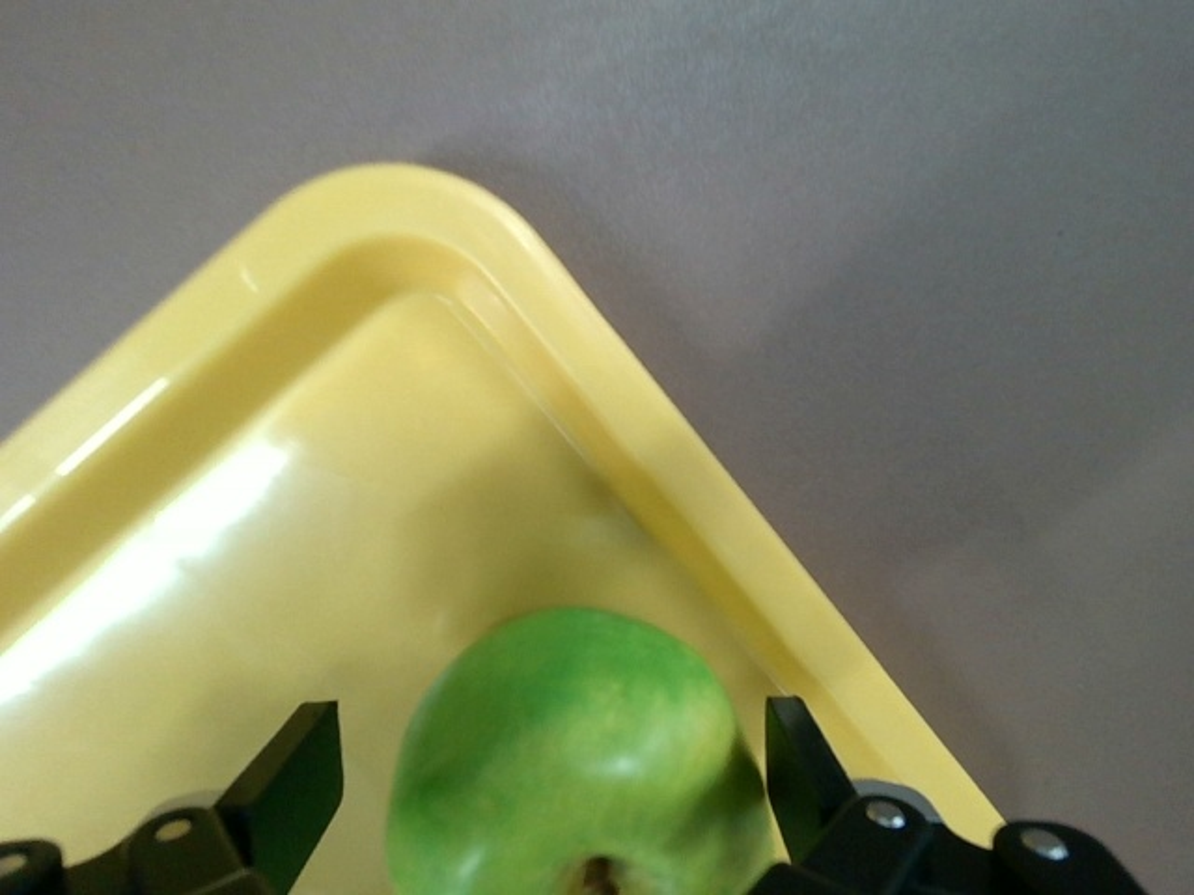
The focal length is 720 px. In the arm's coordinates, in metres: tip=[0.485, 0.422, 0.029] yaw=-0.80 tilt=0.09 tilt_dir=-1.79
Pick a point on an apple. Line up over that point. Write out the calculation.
Apple: at (581, 756)
Spot straight below the gripper: (553, 713)
Gap right in the picture: about 0.005 m
Gap up in the picture: about 0.011 m (measured in the arm's xy plane; from this camera angle, the point appears below the landing spot)
Picture right, in the arm's axes = (cos(yaw), sin(yaw)) = (cos(-0.80), sin(-0.80)) = (0.697, -0.717)
Picture up, in the arm's axes = (-sin(yaw), cos(yaw)) = (0.717, 0.697)
Move = gap right * picture right + gap up * picture up = 0.005 * (0.697, -0.717) + 0.011 * (0.717, 0.697) = (0.011, 0.004) m
Goal = tip + move = (0.485, 0.422) + (0.011, 0.004) = (0.496, 0.426) m
Length of the move = sqrt(0.011^2 + 0.004^2) = 0.012 m
Lined up before moving (within 0.02 m)? 0.012 < 0.02, so yes
